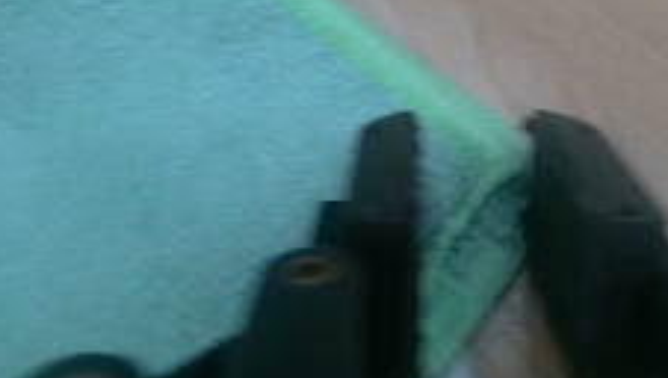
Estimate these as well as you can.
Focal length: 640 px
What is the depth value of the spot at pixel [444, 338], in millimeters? 96 millimetres
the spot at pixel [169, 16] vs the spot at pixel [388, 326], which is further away The spot at pixel [169, 16]
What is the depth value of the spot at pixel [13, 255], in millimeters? 120 millimetres
